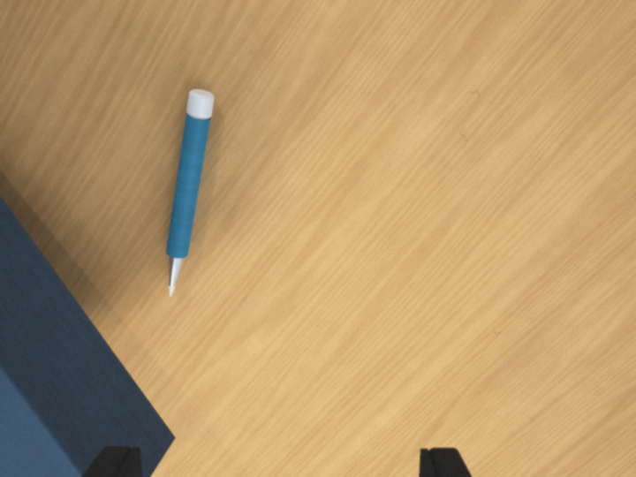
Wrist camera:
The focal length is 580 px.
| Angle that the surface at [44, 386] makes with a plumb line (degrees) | 0 |
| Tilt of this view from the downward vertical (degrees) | 29 |
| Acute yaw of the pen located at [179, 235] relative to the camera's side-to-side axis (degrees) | 76 |
